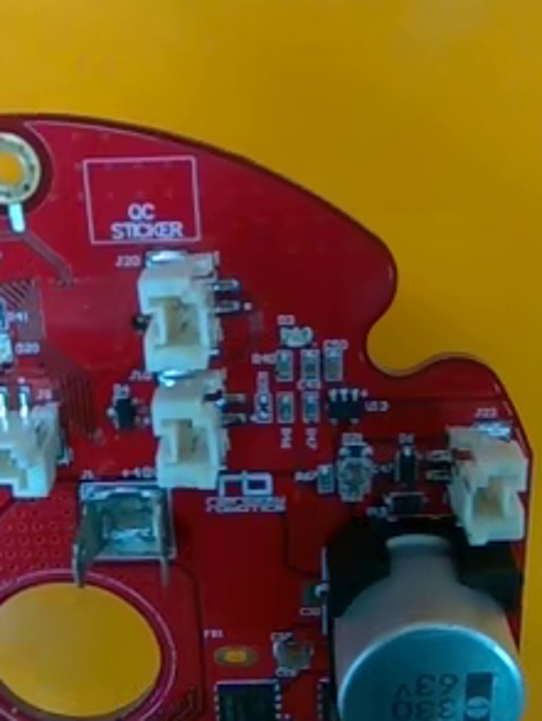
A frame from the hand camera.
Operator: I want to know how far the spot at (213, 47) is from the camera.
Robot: The camera is separated from the spot at (213, 47) by 12.7 cm.
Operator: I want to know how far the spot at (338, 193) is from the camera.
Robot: The camera is separated from the spot at (338, 193) by 13.3 cm.
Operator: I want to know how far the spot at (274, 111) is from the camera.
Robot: The camera is separated from the spot at (274, 111) by 12.9 cm.
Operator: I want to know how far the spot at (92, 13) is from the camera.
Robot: The camera is separated from the spot at (92, 13) by 12.6 cm.
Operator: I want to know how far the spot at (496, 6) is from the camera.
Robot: The camera is separated from the spot at (496, 6) by 12.3 cm.
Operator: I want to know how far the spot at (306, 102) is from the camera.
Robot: The camera is separated from the spot at (306, 102) by 12.9 cm.
